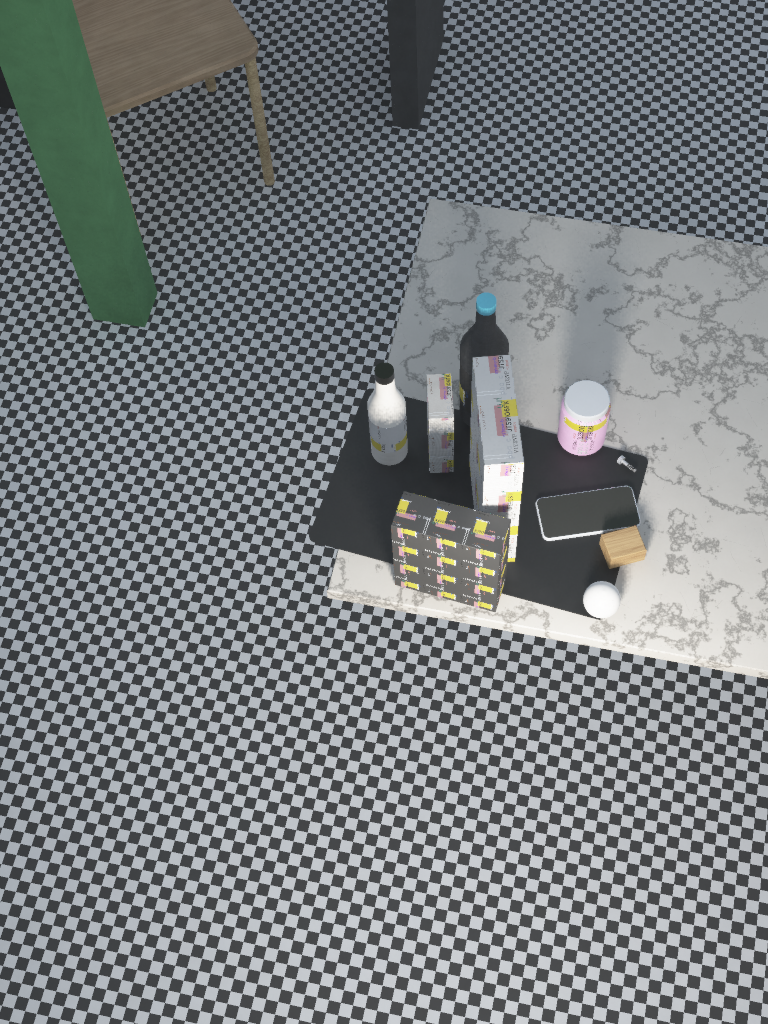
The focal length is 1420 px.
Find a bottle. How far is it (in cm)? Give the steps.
Location: (387, 418)
Edge pixels: (368, 414), (405, 412)
Size in the image = √((405 − 368)² + (414 − 412)²) = 37 px
Physical size ≈ 5.8 cm
Depth = focal length × physical size / size in the image = 1420 × 5.8 / 37 = 222.6 cm
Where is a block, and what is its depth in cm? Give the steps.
Location: (622, 547)
Edge pixels: (603, 552), (642, 541)
Size in the image = √((642 − 603)² + (552 − 541)²) = 41 px
Physical size ≈ 6.4 cm
Depth = focal length × physical size / size in the image = 1420 × 6.4 / 41 = 221.7 cm
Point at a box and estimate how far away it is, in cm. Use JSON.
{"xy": [496, 442], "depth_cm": 198.1}
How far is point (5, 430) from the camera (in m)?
3.386
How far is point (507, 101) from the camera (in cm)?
382.7
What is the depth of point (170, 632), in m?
3.117
